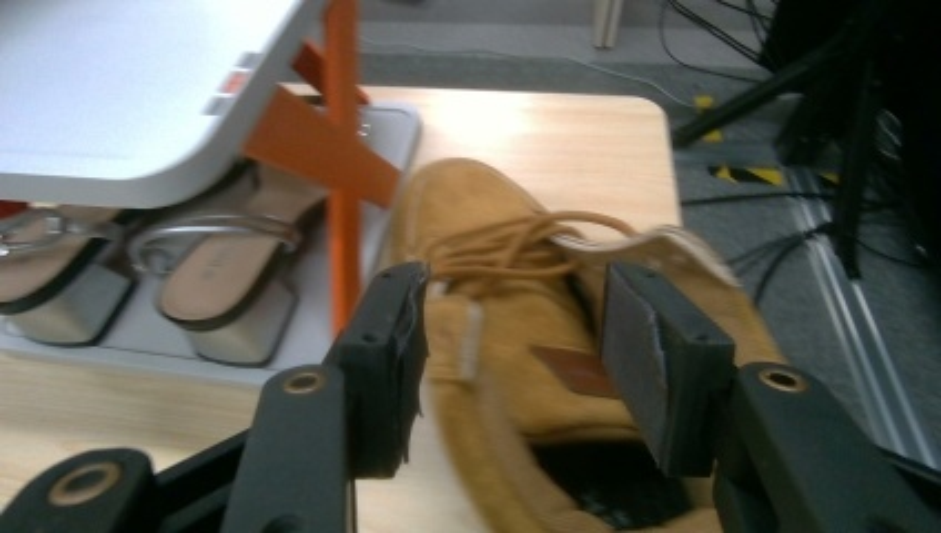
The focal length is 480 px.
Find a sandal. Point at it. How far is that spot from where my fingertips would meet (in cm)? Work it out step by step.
Where the fingertips would meet: pixel (507, 294), depth ≈ 11.2 cm
Sandal: pixel (227, 300), depth ≈ 24.8 cm
Ahead = object depth - fingertip depth = 24.8 - 11.2 = 13.6 cm
Right of the fingertips ≈ -13.4 cm
Down from the fingertips ≈ 1.1 cm
Total distance = √(ahead² + right² + down²) = √(13.6² + (-13.4)² + 1.1²) = 19.1 cm
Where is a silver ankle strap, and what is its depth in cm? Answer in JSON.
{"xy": [61, 227], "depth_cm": 26.5}
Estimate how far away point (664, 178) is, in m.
0.361
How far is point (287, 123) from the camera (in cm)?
19.8
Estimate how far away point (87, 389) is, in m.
0.292
